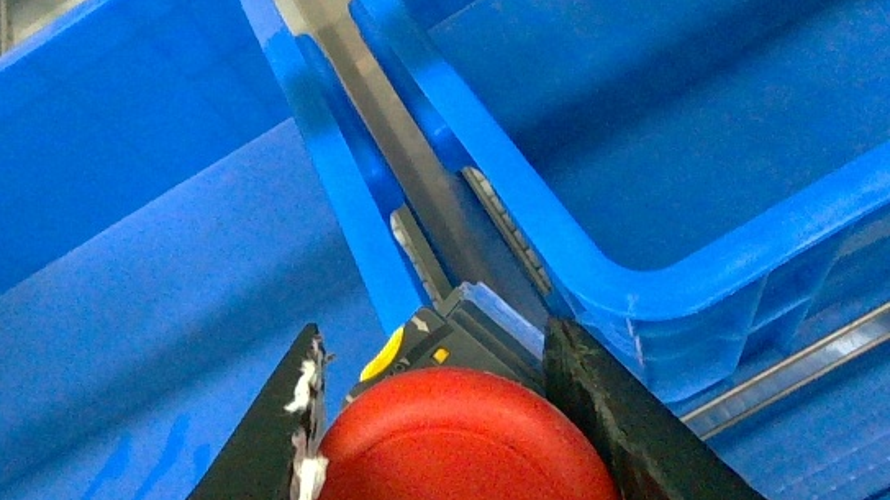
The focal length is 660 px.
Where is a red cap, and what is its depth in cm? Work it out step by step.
Position in the image: (458, 476)
Edges: (328, 472), (605, 472)
Size in the image = 605 - 328 = 277 px
Physical size ≈ 3.2 cm
Depth = focal length · physical size / size in the image = 660 · 3.2 / 277 = 7.6 cm
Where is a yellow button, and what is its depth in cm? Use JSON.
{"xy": [389, 353], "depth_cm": 10.2}
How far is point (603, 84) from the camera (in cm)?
42.3
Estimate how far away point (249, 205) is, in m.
0.471
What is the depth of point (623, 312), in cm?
18.1
